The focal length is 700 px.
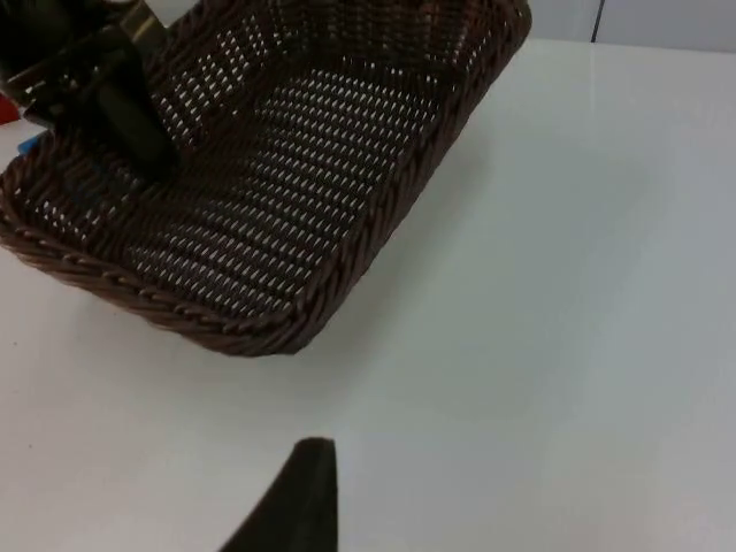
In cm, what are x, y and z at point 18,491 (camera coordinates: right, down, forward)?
(-20.1, 11.3, 40.9)

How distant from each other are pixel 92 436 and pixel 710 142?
1.760 ft

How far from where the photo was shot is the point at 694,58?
27.08 inches

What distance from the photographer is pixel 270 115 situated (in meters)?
0.526

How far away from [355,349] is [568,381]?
0.138 meters

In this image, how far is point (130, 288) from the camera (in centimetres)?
34.9

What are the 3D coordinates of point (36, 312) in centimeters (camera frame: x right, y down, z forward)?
(-23.2, 1.1, 49.6)

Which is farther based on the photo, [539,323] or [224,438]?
[539,323]

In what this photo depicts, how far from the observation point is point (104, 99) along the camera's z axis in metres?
0.369

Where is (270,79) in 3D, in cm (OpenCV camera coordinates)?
(-7.5, -16.9, 54.8)

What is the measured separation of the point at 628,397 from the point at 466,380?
10.0cm

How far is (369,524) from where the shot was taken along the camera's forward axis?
390 millimetres

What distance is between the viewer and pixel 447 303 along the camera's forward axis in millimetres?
492

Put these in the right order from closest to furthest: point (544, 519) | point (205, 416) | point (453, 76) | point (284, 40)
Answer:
point (544, 519)
point (205, 416)
point (453, 76)
point (284, 40)

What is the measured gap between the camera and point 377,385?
449 mm

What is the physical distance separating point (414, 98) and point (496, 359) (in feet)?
0.657

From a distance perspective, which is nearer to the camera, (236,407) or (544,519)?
(544,519)

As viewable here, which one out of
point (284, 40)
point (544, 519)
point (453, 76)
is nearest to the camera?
point (544, 519)

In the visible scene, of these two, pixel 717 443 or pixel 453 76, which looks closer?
pixel 717 443

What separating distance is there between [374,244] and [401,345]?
5.39 inches

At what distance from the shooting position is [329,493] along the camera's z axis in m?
0.095

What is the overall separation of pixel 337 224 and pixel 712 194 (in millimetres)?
315

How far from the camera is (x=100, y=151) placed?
15.95 inches
